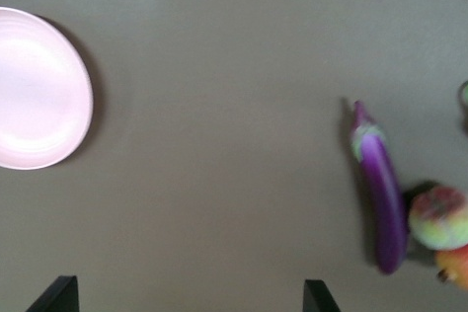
After flipping this image so top swaps with bottom, is the purple eggplant seen at (366, 134) on the left or right? -> right
Does the right side of the frame lie nearer to the purple eggplant seen at (366, 134) than the left side does? -> yes
If the pink plate seen at (11, 88) were knocked straight sideways toward the farther of the photo's left and right edges, which edge would it head for, left or right? -> right
